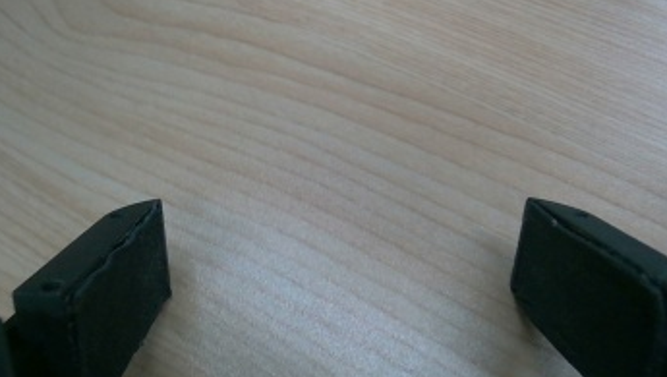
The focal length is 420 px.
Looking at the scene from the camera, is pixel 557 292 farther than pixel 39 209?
No

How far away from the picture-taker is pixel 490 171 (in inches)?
4.71

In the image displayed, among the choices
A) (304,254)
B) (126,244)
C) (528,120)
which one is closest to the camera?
(126,244)

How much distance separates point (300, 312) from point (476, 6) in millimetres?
123

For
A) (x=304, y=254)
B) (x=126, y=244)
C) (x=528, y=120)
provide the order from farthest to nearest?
(x=528, y=120) > (x=304, y=254) > (x=126, y=244)

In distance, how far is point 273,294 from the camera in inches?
3.94

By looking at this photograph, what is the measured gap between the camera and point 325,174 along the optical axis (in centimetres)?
11.7

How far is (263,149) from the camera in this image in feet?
0.393

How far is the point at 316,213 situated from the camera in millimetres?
111

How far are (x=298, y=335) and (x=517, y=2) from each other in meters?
0.137

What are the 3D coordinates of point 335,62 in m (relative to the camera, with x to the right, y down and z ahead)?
(0.000, -0.041, 0.137)

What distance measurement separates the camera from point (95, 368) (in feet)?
0.199

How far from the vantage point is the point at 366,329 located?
97 millimetres

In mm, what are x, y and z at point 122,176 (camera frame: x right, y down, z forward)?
(-59, -3, 113)

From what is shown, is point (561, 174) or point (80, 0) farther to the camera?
point (80, 0)

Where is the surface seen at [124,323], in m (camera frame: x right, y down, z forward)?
(-0.036, 0.023, 0.069)

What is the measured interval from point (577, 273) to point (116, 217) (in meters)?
0.083

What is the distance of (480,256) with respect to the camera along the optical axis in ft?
0.352

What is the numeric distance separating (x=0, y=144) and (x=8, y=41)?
0.044 metres

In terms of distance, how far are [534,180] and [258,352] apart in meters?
0.086

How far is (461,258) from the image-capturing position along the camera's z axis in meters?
0.107

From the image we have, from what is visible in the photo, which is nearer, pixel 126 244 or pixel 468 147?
pixel 126 244
